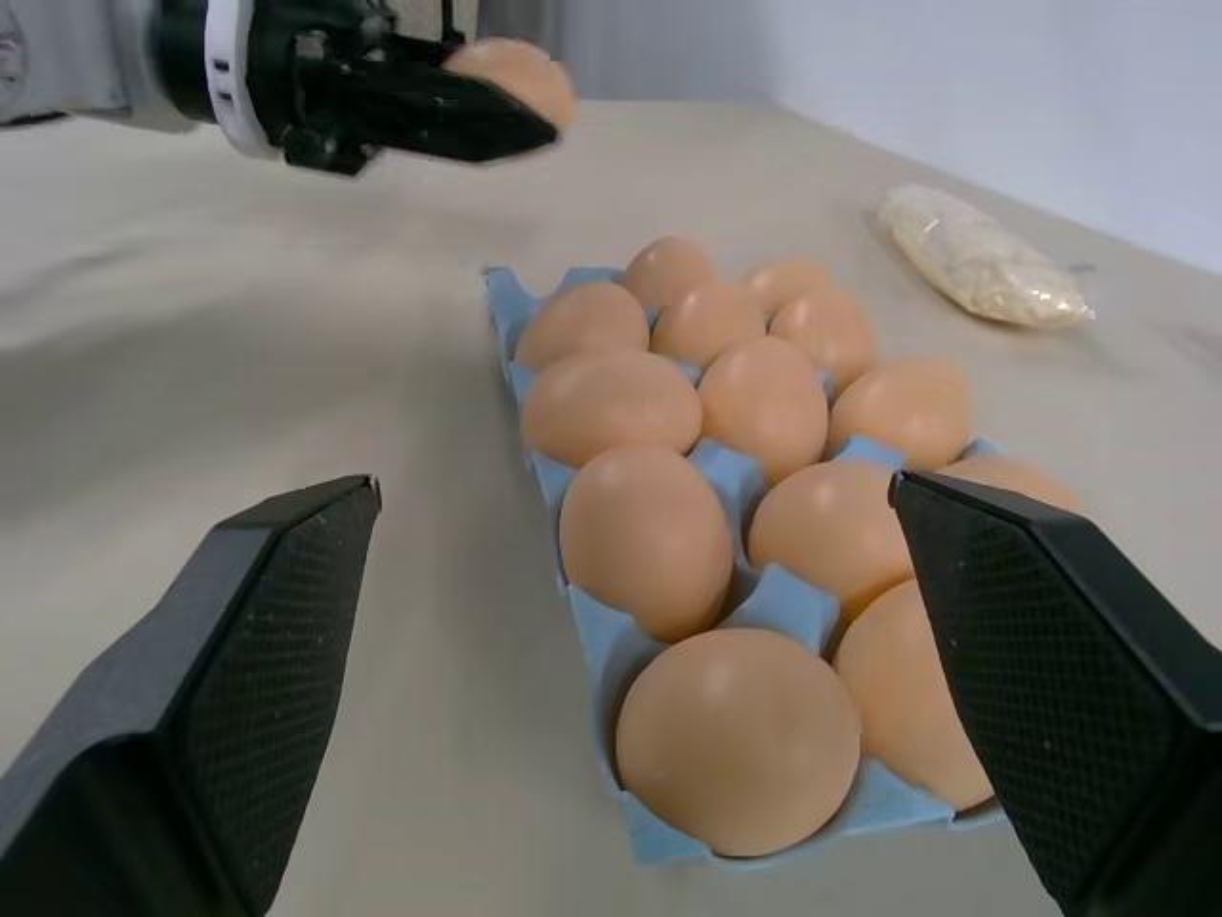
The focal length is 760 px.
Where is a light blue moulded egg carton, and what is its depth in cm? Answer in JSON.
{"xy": [774, 600], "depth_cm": 16.7}
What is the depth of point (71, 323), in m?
0.279
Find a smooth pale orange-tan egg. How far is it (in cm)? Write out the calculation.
Pixel: (739, 730)
Opposite edges: (639, 676), (842, 798)
Apparent span = √((842 − 639)² + (798 − 676)²) = 237 px
Real span ≈ 4.1 cm
Distance from the camera = focal length × real span / apparent span = 760 × 4.1 / 237 = 13.1 cm
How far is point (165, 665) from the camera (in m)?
0.060
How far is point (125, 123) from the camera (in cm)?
26.6
